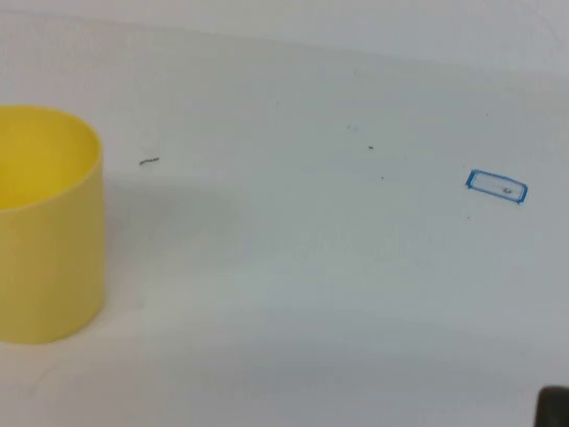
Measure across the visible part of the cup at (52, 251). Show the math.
Actual size ≈ 10.4 cm
Opposite edges: (52, 109), (52, 340)
Size in pixels = 340 − 109 = 231 px
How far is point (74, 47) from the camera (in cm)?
48.3
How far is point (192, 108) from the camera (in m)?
0.44
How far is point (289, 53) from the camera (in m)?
0.52
